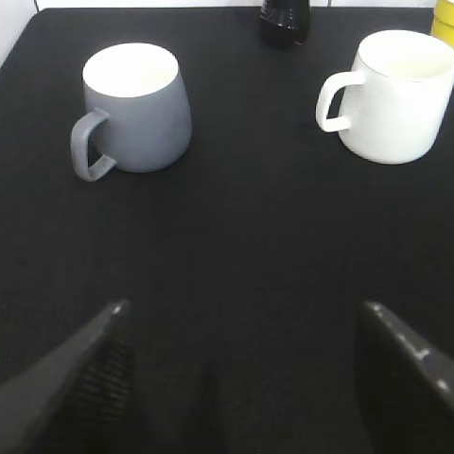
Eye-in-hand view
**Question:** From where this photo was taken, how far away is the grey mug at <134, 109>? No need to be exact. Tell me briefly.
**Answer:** From the lens, the grey mug at <134, 109> is about 14 in away.

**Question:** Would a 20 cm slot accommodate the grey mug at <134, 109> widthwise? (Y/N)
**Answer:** Y

